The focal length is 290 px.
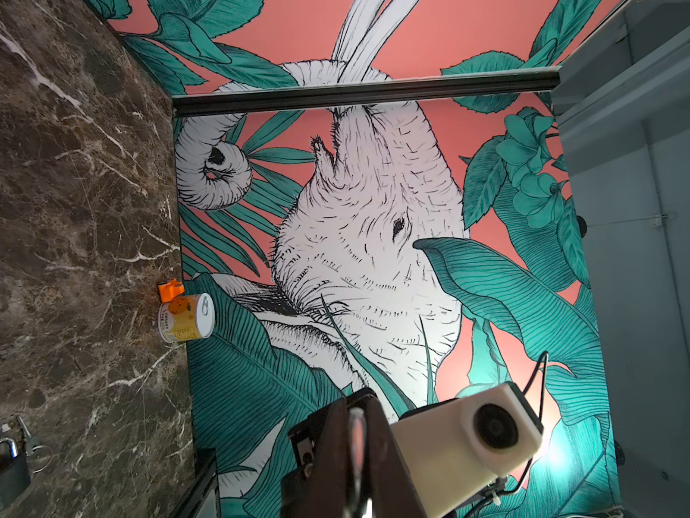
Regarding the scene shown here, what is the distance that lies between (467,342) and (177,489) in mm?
627

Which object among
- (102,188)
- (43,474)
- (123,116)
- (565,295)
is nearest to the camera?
(43,474)

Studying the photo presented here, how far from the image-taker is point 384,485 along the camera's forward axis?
0.06 meters

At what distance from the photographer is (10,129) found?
291mm

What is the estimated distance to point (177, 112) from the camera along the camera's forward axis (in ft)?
2.24

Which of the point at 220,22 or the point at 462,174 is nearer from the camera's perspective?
the point at 220,22

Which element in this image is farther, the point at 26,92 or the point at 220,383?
the point at 220,383

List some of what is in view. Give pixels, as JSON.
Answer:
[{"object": "small silver-shackled padlock", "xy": [7, 485]}]

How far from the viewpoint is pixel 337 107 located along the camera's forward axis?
0.72 m

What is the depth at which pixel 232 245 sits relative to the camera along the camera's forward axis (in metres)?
0.69

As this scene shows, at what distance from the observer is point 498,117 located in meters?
0.73

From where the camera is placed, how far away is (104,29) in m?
0.43

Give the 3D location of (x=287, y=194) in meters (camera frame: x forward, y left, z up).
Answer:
(0.700, 0.137, 0.147)

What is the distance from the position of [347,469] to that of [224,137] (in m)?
0.76

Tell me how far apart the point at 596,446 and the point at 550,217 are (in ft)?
1.74

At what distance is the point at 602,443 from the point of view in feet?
2.28

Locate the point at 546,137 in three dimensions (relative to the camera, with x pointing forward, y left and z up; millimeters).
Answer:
(733, -529, 298)

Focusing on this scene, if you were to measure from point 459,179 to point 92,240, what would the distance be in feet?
2.34
